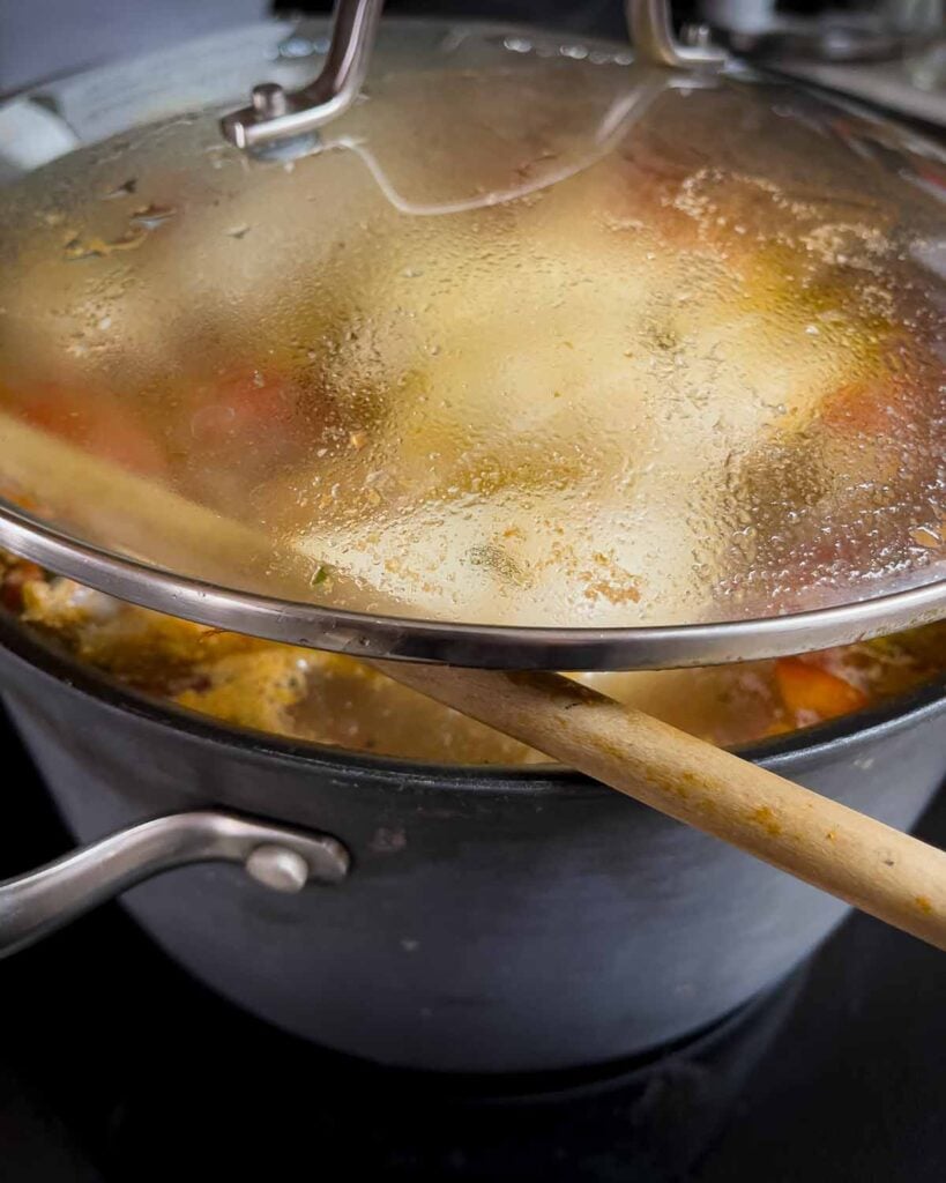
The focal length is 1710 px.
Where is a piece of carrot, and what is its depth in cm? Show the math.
Location: (814, 690)
Edge pixels: (776, 675), (865, 705)
Apparent span = sqrt((865 - 776)^2 + (705 - 675)^2) = 94 px
Actual span ≈ 2.2 cm
Depth = focal length * actual span / apparent span = 1710 * 2.2 / 94 = 40.0 cm
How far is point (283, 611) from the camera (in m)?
0.32
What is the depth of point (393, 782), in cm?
33.9
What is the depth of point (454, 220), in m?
0.39
